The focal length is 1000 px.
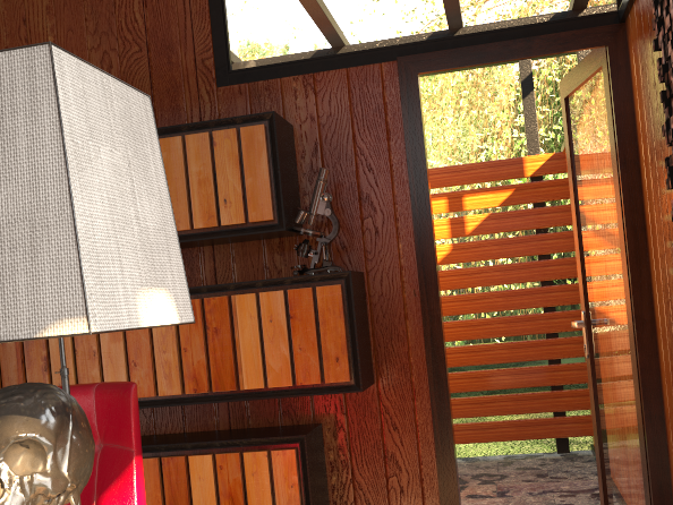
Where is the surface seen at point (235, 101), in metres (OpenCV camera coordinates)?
(-0.36, -0.54, 3.61)

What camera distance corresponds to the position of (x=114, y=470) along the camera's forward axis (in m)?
2.40

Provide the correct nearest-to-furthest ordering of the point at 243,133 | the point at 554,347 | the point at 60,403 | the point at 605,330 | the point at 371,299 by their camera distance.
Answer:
the point at 60,403, the point at 243,133, the point at 371,299, the point at 605,330, the point at 554,347

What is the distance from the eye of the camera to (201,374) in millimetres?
3268

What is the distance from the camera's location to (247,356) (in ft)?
10.6

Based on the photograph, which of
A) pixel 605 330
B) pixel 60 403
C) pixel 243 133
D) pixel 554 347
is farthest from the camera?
pixel 554 347

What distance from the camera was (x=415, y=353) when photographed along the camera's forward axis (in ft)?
11.4

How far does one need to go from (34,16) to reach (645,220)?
2306 millimetres

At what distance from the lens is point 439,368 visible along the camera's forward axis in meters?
3.45

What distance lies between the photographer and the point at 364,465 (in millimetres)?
3488

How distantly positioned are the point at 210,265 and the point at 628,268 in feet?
4.71

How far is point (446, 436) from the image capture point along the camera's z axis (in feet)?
11.3

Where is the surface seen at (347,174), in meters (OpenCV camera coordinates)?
(0.04, -0.27, 3.54)

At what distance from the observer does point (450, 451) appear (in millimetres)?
3435

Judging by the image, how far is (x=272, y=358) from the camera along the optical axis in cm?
323

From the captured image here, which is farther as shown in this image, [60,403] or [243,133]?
[243,133]

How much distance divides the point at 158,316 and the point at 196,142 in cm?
228

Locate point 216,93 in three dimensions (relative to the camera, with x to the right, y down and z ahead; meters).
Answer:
(-0.43, -0.57, 3.63)

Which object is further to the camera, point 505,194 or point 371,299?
point 505,194

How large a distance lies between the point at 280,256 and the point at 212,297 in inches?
14.3

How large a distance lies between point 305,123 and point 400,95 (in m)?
0.34

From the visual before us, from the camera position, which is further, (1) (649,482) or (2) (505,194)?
(2) (505,194)

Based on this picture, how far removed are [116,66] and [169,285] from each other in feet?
8.96
